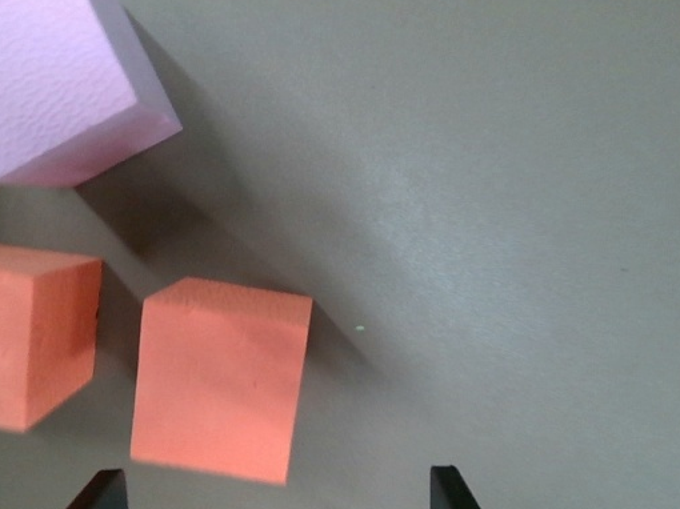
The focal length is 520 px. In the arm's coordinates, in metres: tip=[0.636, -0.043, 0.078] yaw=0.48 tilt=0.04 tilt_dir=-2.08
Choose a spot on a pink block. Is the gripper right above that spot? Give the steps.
Pink block: pixel (34, 51)
Going straight down, the gripper lands at: (286, 435)
Offset right in the image ≈ -0.080 m
Offset up in the image ≈ 0.136 m
Image right, in the arm's axes = (cos(yaw), sin(yaw)) = (cos(0.48), sin(0.48)) = (0.887, 0.462)
Image up, in the arm's axes = (-sin(yaw), cos(yaw)) = (-0.462, 0.887)
Move = offset right * image right + offset up * image up = -0.080 * (0.887, 0.462) + 0.136 * (-0.462, 0.887) = (-0.134, 0.084) m
Target = tip + move = (0.636, -0.043) + (-0.134, 0.084) = (0.502, 0.041) m
Distance to move = sqrt((-0.134)^2 + 0.084^2) = 0.158 m
Lined up (within 0.02 m)? 0.158 >= 0.02, so no
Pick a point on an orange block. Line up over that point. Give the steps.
Orange block: pixel (223, 344)
Going straight down, the gripper lands at: (286, 435)
Offset right in the image ≈ -0.022 m
Offset up in the image ≈ 0.035 m
Image right, in the arm's axes = (cos(yaw), sin(yaw)) = (cos(0.48), sin(0.48)) = (0.887, 0.462)
Image up, in the arm's axes = (-sin(yaw), cos(yaw)) = (-0.462, 0.887)
Move = offset right * image right + offset up * image up = -0.022 * (0.887, 0.462) + 0.035 * (-0.462, 0.887) = (-0.036, 0.021) m
Target = tip + move = (0.636, -0.043) + (-0.036, 0.021) = (0.600, -0.022) m
Distance to move = sqrt((-0.036)^2 + 0.021^2) = 0.042 m
Already lined up (within 0.02 m)? 0.042 >= 0.02, so no
